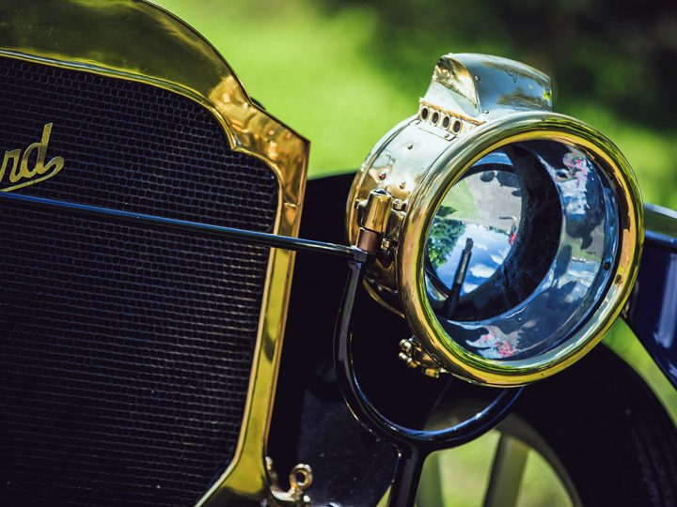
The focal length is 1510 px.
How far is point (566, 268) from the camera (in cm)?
125.2
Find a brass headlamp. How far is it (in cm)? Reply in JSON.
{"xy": [497, 226], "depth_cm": 123.7}
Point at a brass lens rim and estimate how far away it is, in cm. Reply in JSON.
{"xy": [432, 204], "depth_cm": 114.2}
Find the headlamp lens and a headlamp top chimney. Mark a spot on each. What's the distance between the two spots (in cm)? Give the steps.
Headlamp lens: at (521, 250), depth ≈ 125.3 cm
Headlamp top chimney: at (484, 88), depth ≈ 122.7 cm
Difference in the image plane ≈ 13.6 cm
Depth difference = 125.3 - 122.7 = 2.6 cm
Distance = √(difference in the image plane² + depth difference²) = √(13.6² + 2.6²) = 13.8 cm
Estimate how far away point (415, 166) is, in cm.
122.1
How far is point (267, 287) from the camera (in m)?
1.285
